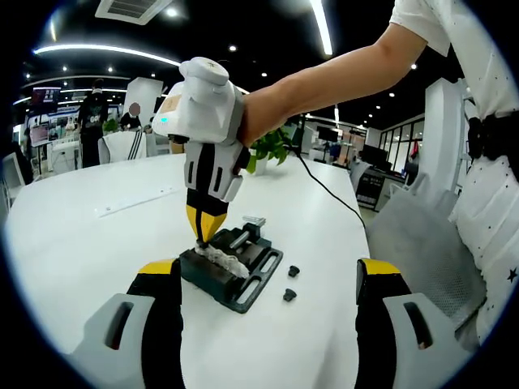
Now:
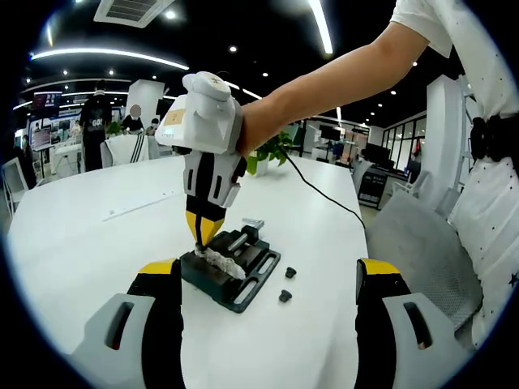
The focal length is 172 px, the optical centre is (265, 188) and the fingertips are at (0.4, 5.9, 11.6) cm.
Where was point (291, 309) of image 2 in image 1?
[294, 308]
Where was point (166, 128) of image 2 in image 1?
[162, 116]
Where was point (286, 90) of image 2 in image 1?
[291, 79]
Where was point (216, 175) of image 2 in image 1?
[217, 166]
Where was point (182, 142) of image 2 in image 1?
[179, 129]
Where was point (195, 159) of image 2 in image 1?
[195, 150]
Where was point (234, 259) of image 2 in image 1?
[237, 257]
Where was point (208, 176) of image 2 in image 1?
[209, 168]
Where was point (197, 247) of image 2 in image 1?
[198, 244]
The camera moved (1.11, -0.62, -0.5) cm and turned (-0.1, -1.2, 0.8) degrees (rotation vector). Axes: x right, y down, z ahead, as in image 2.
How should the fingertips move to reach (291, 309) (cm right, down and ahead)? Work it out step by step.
Same point in image 1: (294, 308)
Lens distortion: too large to triangulate
Estimated depth ≈ 20.3 cm
Right of the camera ≈ 3.8 cm
Down from the camera ≈ 17.6 cm
From the fingertips = (right, down, depth) - fingertips = (3.8, 17.6, 20.3) - (0.4, 5.9, 11.6) = (3.4, 11.7, 8.7) cm
If I closed now, would that point be between the fingertips? no
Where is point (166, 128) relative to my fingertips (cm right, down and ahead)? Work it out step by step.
Same point in image 1: (162, 116)
Lens distortion: too large to triangulate
Estimated depth ≈ 12.8 cm
Right of the camera ≈ -8.8 cm
Down from the camera ≈ -5.4 cm
From the fingertips = (right, down, depth) - fingertips = (-8.8, -5.4, 12.8) - (0.4, 5.9, 11.6) = (-9.2, -11.3, 1.2) cm
If I closed now, would that point be between the fingertips? no
